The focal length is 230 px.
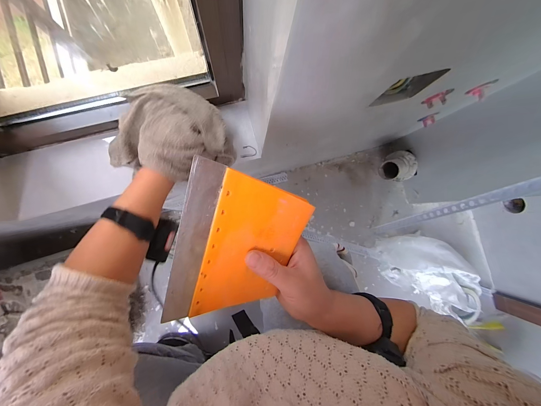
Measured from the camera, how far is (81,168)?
1.359 ft

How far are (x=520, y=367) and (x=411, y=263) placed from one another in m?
0.508

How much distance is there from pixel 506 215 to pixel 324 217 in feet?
1.891

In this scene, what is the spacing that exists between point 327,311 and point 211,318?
57.0 cm

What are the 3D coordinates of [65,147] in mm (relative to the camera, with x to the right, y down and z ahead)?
(-372, -101, 414)

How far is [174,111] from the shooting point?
1.150 feet

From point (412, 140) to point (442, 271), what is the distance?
1.360ft

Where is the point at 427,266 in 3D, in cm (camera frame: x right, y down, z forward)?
(48.5, 19.8, 71.0)

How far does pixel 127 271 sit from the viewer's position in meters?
0.308

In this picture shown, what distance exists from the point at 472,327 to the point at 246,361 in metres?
0.909

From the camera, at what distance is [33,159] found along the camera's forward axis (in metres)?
0.407

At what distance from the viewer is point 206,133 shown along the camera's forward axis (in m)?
0.362

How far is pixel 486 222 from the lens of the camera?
82.7 cm

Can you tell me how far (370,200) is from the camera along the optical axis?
77.5 cm

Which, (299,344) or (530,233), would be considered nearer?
(299,344)

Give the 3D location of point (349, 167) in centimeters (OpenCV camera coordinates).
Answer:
(26.5, -11.7, 76.3)

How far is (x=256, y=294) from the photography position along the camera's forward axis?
0.861ft

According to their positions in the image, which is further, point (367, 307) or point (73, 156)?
point (73, 156)

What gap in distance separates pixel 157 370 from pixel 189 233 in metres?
0.348

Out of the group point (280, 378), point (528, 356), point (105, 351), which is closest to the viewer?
point (105, 351)

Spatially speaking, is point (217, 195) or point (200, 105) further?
point (200, 105)

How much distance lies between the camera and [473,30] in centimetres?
50.3

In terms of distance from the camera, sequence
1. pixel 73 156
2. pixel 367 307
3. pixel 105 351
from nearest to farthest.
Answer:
pixel 105 351, pixel 367 307, pixel 73 156
